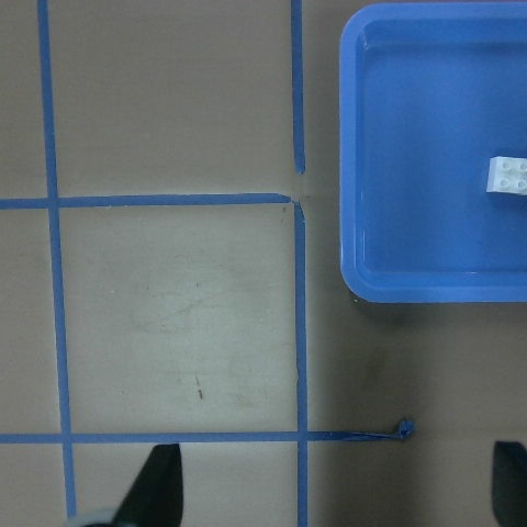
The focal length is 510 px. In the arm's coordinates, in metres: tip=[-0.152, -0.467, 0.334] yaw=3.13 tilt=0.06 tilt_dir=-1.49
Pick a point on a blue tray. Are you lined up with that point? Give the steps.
Blue tray: pixel (449, 87)
Going straight down, the gripper lands at: (318, 305)
Error right in the image ≈ 0.127 m
Error up in the image ≈ 0.206 m
Image right, in the arm's axes = (cos(yaw), sin(yaw)) = (cos(3.13), sin(3.13)) = (-1.000, 0.012)
Image up, in the arm's axes = (-sin(yaw), cos(yaw)) = (-0.012, -1.000)
Move = error right * image right + error up * image up = 0.127 * (-1.000, 0.012) + 0.206 * (-0.012, -1.000) = (-0.129, -0.204) m
New position = tip + move = (-0.152, -0.467) + (-0.129, -0.204) = (-0.281, -0.671) m
Length of the move = sqrt((-0.129)^2 + (-0.204)^2) = 0.241 m
Lined up (within 0.02 m)? 0.241 >= 0.02, so no
